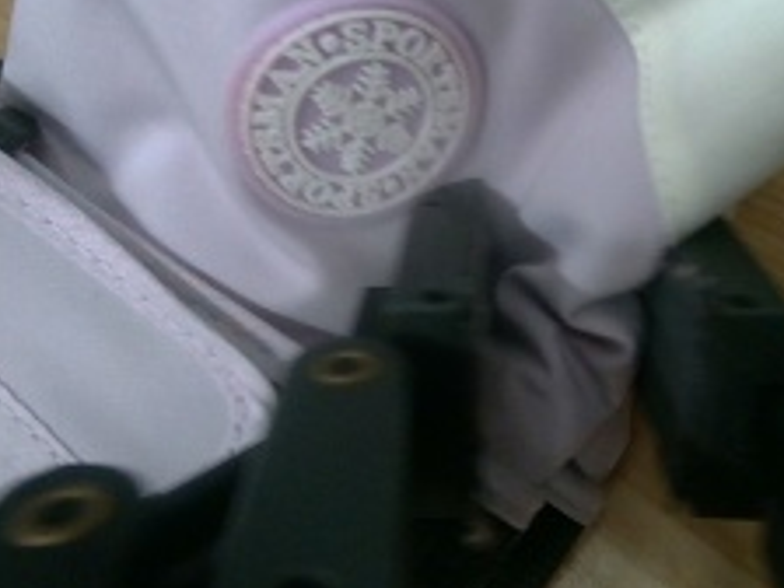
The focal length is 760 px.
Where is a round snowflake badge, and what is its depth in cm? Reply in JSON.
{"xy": [362, 82], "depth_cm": 9.2}
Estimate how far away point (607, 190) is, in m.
0.09
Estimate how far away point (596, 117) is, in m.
0.09
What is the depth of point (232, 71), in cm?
9.3
